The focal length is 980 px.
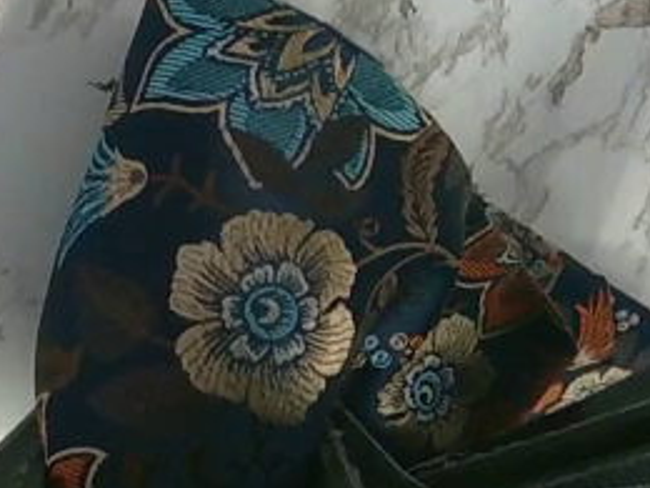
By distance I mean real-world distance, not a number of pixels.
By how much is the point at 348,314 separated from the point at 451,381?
0.112 ft

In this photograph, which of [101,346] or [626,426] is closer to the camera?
[101,346]

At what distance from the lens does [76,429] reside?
116 millimetres

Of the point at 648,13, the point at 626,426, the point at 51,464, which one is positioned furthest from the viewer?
the point at 648,13

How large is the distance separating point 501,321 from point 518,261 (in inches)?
0.42

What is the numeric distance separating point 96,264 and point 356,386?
1.63 inches

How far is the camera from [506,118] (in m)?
0.188

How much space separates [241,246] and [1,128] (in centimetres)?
3.9

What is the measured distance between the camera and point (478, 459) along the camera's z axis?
5.71 inches

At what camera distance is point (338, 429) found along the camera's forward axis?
0.126 m

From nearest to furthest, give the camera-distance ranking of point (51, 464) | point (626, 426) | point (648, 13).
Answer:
point (51, 464)
point (626, 426)
point (648, 13)

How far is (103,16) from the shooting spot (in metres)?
0.133

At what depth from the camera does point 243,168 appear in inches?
4.63

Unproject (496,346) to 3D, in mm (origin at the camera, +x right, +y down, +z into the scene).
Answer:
(26, 16, 157)

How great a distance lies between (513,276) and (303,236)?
1.98 inches

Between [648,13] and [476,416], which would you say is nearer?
[476,416]

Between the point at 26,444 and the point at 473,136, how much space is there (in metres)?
0.104

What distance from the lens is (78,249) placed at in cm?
11.7

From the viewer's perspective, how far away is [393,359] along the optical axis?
140 millimetres

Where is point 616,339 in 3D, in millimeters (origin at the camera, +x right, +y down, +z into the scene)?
(49, 16, 174)

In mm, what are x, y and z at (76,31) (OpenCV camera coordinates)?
(-34, -29, 131)

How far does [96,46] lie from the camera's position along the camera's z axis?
0.134 metres

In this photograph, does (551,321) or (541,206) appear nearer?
(551,321)
